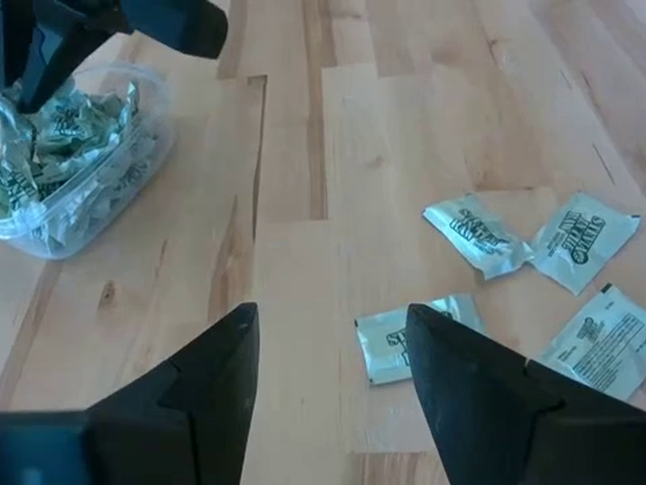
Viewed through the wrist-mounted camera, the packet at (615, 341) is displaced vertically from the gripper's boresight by 5 cm down.
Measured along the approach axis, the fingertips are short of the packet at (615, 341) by 7 cm.
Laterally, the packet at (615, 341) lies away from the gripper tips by 13 cm right.
